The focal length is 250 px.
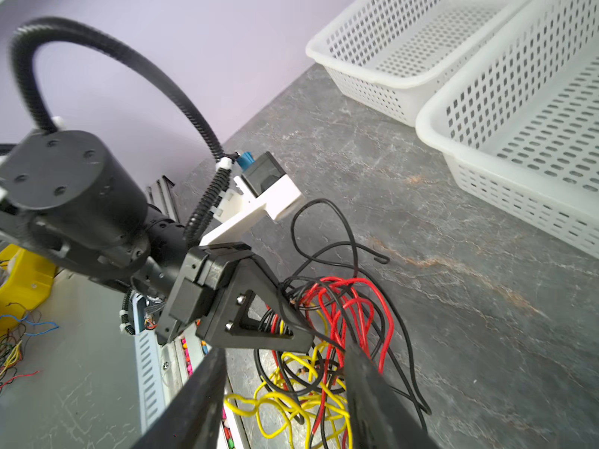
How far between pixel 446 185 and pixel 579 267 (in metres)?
0.136

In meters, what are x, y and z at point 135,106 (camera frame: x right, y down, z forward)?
(-0.358, -0.243, 0.520)

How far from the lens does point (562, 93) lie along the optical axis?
31.9 cm

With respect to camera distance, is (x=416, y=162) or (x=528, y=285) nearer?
(x=528, y=285)

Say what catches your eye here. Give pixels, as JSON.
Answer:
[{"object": "cables", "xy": [346, 311]}]

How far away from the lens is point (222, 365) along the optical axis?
0.304ft

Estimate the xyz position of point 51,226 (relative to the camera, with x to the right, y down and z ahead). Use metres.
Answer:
(-0.151, 0.001, 0.144)

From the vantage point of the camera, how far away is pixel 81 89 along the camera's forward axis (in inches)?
18.08

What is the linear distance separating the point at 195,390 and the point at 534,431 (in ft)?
0.881

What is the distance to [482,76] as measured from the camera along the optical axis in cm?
27.6

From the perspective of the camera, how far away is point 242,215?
0.642 ft

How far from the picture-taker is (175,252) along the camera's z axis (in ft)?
0.663

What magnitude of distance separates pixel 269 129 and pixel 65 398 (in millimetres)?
589

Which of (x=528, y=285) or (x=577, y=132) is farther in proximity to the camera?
(x=577, y=132)

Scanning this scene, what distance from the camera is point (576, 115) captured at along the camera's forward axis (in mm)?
300

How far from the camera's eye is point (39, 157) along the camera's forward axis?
0.149 m

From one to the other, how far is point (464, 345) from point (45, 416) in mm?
623

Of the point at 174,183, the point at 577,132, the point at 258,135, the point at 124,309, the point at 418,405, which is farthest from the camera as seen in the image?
the point at 174,183
